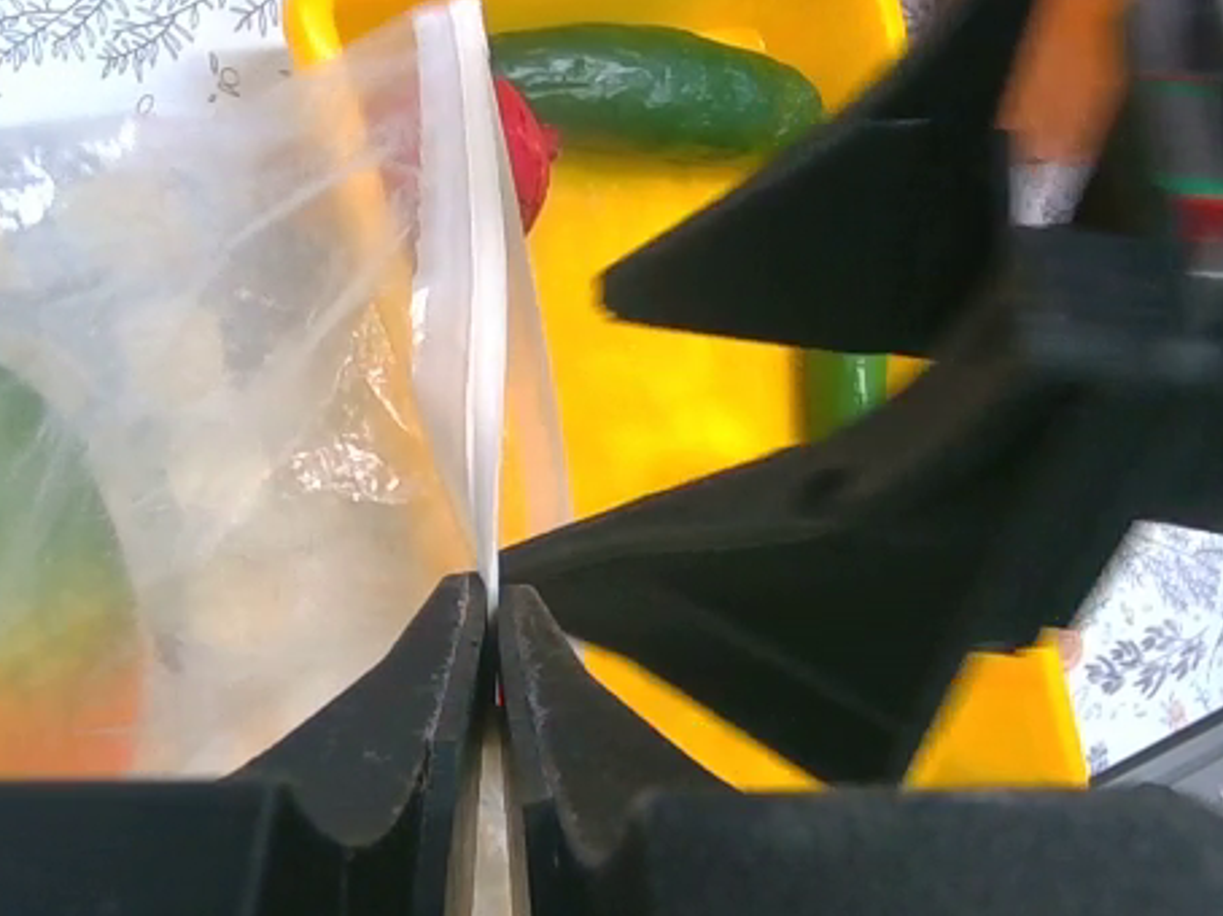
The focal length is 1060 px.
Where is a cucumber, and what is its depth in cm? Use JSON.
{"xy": [655, 90], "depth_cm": 37.1}
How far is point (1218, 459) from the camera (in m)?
0.149
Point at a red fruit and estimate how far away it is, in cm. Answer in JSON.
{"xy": [529, 138], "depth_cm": 32.0}
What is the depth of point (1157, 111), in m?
0.133
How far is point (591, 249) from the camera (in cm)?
40.3
